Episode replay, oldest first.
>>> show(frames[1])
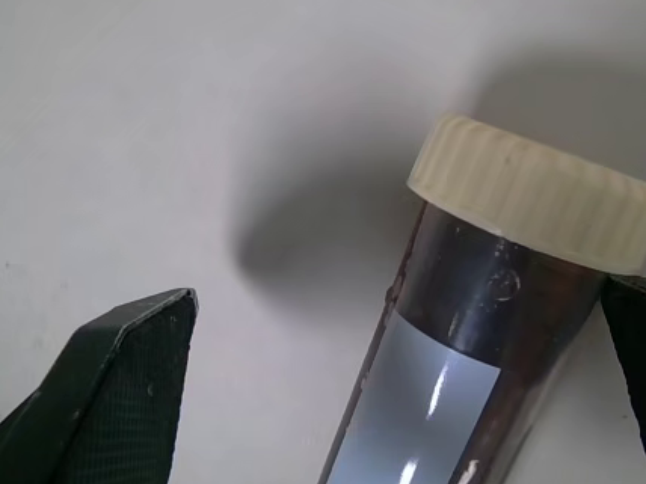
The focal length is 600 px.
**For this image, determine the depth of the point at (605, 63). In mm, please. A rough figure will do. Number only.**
94

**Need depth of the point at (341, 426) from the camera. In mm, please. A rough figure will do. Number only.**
120

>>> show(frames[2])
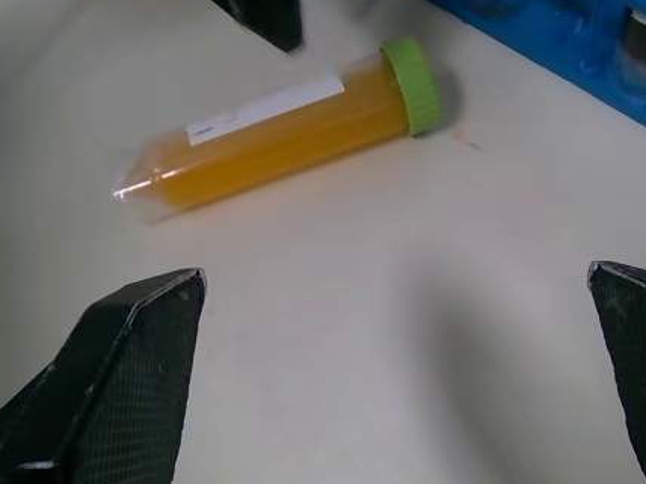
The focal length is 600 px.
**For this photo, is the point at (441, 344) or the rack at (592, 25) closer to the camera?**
point at (441, 344)

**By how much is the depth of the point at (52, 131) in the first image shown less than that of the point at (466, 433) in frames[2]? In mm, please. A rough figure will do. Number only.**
39

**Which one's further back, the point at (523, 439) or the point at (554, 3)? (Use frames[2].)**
point at (554, 3)

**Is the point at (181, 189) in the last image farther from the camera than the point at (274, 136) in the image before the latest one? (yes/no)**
yes

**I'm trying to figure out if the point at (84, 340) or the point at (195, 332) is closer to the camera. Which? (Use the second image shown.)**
point at (84, 340)

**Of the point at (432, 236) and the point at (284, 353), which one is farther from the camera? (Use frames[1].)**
point at (284, 353)

